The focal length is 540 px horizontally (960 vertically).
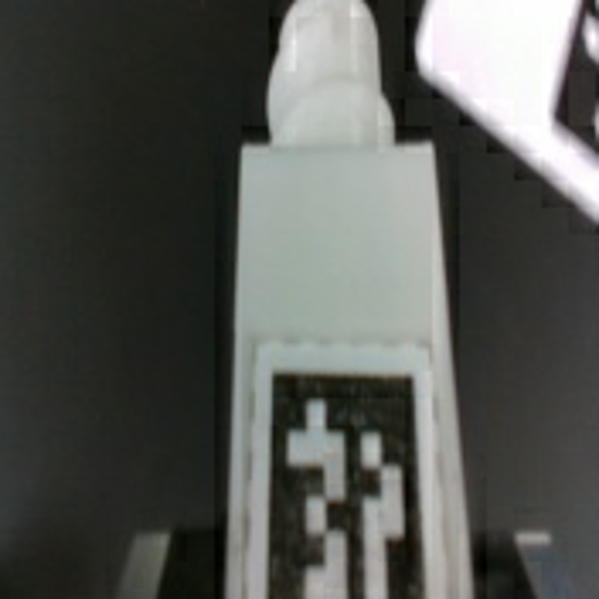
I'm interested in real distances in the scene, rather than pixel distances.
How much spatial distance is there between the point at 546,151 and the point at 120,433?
16.2cm

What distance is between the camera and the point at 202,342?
182 millimetres

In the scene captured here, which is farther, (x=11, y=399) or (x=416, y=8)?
(x=416, y=8)

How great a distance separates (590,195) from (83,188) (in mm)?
182

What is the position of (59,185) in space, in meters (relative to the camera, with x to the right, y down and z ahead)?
(-0.081, -0.022, 0.181)

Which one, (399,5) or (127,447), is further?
(399,5)

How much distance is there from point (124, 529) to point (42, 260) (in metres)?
0.057

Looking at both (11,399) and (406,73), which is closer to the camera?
(11,399)

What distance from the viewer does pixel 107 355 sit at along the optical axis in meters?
0.178

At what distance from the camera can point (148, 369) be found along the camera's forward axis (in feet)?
0.587

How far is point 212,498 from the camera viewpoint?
0.178m

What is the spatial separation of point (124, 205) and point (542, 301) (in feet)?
0.490

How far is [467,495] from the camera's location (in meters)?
0.186

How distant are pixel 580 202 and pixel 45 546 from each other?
0.197 meters

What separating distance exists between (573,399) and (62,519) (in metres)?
0.175

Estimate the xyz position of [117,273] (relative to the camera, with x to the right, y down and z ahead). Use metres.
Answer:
(-0.061, -0.005, 0.181)

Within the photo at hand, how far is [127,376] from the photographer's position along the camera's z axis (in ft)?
0.585

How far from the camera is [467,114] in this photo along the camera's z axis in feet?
0.652

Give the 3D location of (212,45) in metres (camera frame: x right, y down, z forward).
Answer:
(-0.031, -0.051, 0.191)

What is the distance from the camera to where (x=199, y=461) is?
17.8 cm

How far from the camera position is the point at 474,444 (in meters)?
0.188
